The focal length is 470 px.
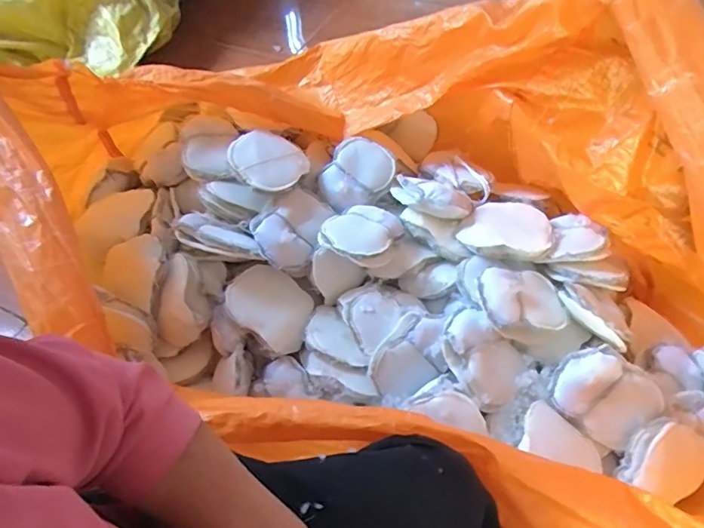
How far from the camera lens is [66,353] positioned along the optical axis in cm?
32.0

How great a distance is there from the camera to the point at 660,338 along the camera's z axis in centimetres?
91.7

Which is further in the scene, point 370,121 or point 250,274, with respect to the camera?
point 370,121

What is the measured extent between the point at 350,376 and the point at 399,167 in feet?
1.52

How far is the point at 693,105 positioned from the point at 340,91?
71.4 cm

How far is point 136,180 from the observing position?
3.429 feet

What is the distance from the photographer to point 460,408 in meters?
0.73

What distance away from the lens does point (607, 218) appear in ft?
3.05

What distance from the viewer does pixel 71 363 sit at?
1.038ft

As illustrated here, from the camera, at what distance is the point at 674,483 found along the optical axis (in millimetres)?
784

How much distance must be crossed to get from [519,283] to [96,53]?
1.41 meters

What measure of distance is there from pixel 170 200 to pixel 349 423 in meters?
0.63

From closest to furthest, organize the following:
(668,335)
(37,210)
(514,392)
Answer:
1. (37,210)
2. (514,392)
3. (668,335)

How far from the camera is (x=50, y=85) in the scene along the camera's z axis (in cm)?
80.5

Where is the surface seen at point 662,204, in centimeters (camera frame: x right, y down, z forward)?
(55.0, -10.6, 83.6)

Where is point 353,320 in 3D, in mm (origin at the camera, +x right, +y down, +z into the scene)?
(3, 105, 881)

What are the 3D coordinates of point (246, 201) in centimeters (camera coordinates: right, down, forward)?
(-20.9, -12.4, 93.6)

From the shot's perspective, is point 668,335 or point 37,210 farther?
point 668,335

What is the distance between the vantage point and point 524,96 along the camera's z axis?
33.98 inches

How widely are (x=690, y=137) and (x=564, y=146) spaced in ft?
0.75

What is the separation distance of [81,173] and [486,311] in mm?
863

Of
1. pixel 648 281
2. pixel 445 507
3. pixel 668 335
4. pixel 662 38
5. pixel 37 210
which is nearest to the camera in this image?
pixel 445 507

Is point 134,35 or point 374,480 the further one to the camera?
point 134,35
